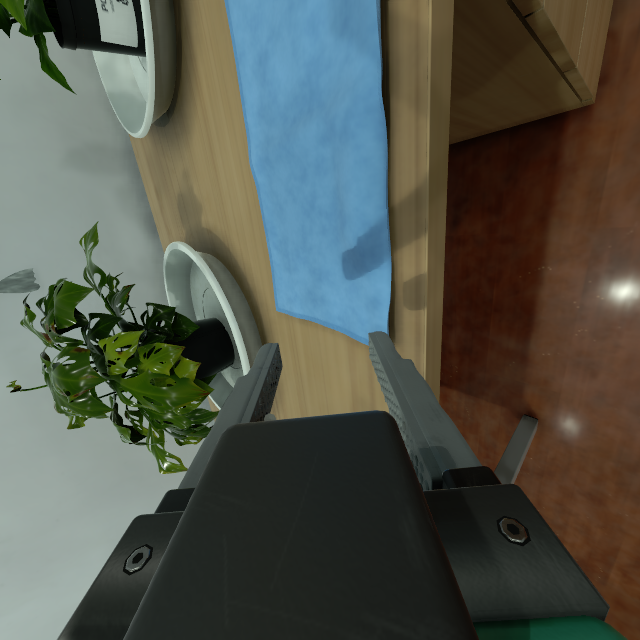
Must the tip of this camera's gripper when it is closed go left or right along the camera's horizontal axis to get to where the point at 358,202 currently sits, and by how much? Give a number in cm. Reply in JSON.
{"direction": "right", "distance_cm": 2.2}

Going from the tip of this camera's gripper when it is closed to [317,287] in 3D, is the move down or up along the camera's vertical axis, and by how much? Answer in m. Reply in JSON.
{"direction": "up", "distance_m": 0.048}

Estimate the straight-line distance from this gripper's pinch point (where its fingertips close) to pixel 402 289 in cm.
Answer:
7.0

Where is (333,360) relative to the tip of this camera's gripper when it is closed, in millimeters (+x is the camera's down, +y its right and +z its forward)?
(22, 11, 103)

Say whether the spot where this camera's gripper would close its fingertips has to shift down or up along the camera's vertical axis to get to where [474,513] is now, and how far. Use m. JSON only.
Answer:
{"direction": "down", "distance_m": 0.018}

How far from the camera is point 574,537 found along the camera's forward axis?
873 mm

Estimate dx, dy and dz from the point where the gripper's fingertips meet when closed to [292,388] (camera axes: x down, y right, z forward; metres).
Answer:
(0.070, -0.038, 0.185)

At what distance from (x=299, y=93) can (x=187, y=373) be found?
28.7cm

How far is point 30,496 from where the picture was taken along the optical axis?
54.1 centimetres

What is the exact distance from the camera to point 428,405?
95mm

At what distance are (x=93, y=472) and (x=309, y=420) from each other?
817 millimetres

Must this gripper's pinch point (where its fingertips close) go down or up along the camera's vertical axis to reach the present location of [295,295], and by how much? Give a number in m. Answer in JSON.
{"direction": "up", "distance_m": 0.043}

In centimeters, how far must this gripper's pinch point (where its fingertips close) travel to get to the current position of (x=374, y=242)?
7.9

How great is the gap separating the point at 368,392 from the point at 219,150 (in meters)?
0.305

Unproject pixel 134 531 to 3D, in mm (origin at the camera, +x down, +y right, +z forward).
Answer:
(43, -37, 55)

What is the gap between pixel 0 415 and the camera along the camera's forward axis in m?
0.495

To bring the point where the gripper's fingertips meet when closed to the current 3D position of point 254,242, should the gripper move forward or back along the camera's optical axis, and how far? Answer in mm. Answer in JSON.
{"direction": "forward", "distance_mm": 143}

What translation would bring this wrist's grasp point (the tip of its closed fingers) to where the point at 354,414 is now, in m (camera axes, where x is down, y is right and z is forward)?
(-0.002, 0.003, -0.120)

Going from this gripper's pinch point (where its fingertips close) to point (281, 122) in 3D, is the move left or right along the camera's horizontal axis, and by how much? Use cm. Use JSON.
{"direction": "left", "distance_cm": 3.3}

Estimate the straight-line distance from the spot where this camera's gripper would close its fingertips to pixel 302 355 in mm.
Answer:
146
